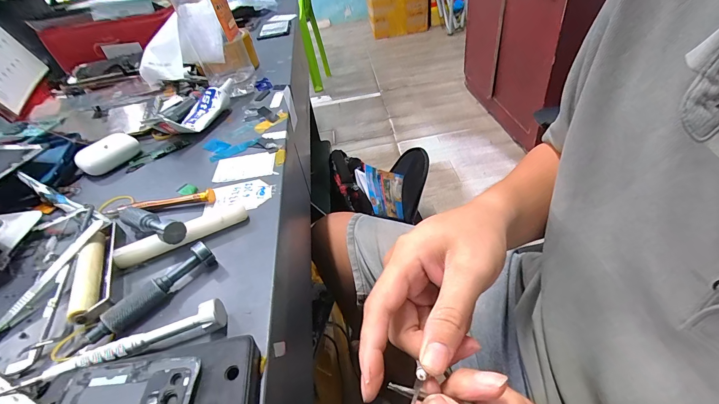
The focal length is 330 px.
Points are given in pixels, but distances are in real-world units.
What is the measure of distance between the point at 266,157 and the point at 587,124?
11.50 inches

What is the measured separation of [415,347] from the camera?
0.726 feet

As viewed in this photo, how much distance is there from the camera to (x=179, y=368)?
172 mm

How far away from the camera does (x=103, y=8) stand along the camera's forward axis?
510 millimetres

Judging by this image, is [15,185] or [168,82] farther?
[168,82]

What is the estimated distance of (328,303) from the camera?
0.663m

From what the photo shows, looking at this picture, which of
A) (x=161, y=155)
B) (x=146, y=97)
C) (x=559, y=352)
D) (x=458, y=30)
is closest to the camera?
(x=559, y=352)

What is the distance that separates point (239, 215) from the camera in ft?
0.881

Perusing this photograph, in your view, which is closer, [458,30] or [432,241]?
[432,241]

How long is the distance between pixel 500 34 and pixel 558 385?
1.415m

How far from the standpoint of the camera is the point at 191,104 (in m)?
0.419

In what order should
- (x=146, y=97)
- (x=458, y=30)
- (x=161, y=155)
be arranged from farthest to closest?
(x=458, y=30) > (x=146, y=97) > (x=161, y=155)

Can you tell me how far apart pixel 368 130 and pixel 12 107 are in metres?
1.413

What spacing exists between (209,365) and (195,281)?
0.256 feet

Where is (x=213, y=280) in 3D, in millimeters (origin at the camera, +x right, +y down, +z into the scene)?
(-105, 56, 235)

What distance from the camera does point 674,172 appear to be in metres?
0.208

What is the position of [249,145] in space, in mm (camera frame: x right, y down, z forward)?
(-120, -61, 359)

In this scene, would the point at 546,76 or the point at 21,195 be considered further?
the point at 546,76

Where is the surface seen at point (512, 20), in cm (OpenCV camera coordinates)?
(57.6, -68.5, 124.1)

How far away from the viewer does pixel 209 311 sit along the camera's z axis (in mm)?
200

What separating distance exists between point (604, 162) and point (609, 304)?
11.7cm

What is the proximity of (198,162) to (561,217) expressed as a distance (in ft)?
1.186

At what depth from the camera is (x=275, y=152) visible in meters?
0.344
